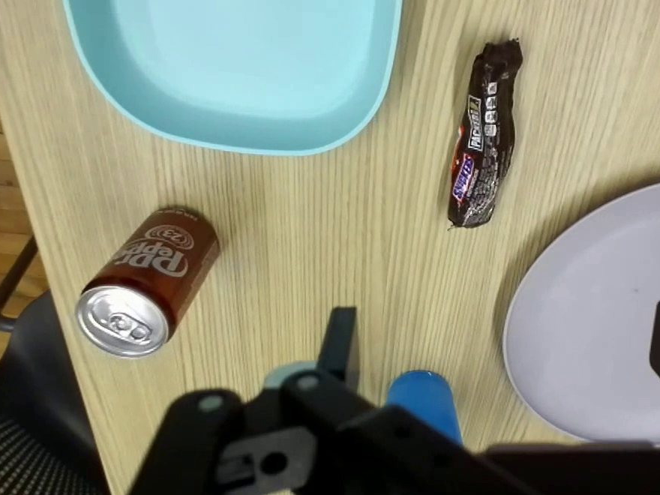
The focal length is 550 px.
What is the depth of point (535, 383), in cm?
47.6
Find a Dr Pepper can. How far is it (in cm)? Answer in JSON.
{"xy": [152, 273], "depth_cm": 33.1}
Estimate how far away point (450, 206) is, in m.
0.38
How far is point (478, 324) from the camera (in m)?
0.45
